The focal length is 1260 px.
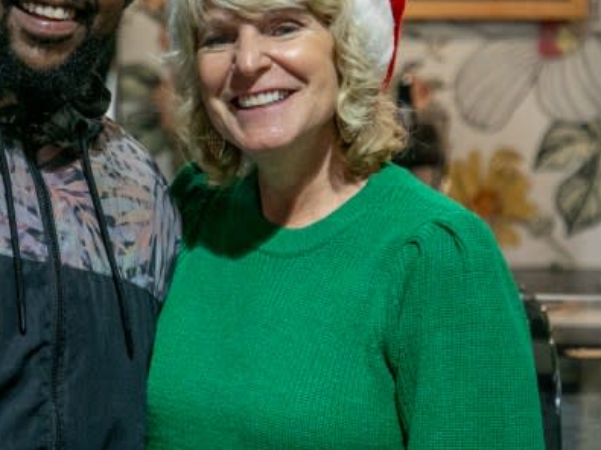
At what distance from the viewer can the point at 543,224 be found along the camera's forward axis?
319cm

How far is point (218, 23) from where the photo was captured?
5.28 ft

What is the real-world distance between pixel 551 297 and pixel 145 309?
1.06 m

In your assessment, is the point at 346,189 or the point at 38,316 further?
the point at 346,189

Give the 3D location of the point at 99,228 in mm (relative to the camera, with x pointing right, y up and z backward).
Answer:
(-246, -5, -1529)

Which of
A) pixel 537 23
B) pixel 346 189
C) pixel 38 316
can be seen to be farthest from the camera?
pixel 537 23

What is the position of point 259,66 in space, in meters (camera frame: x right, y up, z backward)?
(-0.05, 0.20, -1.57)

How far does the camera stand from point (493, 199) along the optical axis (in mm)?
3183

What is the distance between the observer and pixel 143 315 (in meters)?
1.59

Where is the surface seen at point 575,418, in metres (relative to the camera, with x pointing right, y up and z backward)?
(0.48, -0.34, -2.26)

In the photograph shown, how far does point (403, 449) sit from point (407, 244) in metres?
0.24

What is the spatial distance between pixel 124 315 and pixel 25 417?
0.67ft

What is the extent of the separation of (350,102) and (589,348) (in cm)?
86

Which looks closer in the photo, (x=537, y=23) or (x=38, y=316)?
(x=38, y=316)

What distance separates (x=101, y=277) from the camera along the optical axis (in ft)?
4.93

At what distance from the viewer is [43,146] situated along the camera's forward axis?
1536mm

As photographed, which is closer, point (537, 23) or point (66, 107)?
point (66, 107)

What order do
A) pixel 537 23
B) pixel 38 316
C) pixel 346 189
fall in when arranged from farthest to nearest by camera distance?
pixel 537 23
pixel 346 189
pixel 38 316

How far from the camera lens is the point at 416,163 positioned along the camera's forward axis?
295 cm

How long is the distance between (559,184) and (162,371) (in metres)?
1.81

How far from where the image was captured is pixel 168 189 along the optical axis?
1.79 m

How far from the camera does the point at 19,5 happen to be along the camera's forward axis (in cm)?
148

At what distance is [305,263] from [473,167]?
1653 millimetres
